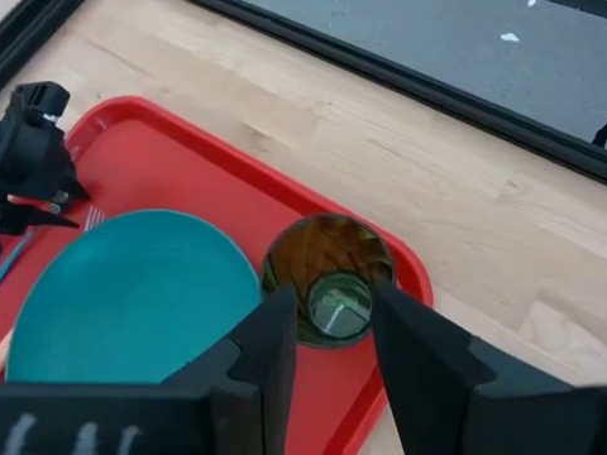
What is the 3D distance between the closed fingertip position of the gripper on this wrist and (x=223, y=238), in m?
0.278

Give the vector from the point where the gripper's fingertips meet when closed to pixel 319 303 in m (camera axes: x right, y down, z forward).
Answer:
(0.006, 0.049, 0.256)

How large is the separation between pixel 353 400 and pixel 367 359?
35 mm

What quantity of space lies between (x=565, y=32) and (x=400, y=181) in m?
1.377

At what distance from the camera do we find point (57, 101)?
1.196ft

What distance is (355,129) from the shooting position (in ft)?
1.439

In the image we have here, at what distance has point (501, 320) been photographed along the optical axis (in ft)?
1.136

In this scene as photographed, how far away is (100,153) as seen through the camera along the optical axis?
0.486 meters

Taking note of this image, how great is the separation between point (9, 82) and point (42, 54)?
60mm

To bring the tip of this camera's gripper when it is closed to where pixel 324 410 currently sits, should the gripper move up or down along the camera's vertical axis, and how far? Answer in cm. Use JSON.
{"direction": "down", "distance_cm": 13.5}

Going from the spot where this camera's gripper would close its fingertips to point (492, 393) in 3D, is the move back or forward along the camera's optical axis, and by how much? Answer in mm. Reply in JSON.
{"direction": "back", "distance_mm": 54}

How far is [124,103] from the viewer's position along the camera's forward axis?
48.1 centimetres

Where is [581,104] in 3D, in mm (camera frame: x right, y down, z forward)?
(854, -379, 1277)

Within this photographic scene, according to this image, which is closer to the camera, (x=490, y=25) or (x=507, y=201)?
(x=507, y=201)

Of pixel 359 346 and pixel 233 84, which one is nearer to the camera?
pixel 359 346

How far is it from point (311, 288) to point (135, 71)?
15.06 inches

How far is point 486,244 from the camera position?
1.216ft

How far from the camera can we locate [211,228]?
1.244 ft

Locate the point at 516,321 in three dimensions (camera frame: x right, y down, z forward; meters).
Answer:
(0.177, 0.079, 0.344)

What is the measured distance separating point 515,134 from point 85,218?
458mm

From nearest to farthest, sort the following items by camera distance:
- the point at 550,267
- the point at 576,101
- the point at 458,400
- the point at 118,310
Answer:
the point at 458,400
the point at 550,267
the point at 118,310
the point at 576,101

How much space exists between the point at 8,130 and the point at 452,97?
0.390 meters

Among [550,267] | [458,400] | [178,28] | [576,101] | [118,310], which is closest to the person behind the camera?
[458,400]

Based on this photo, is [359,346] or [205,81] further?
[205,81]

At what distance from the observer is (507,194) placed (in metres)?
0.383

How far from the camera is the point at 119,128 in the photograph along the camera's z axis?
19.45 inches

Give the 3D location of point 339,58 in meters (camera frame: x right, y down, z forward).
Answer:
(0.040, -0.189, 0.461)
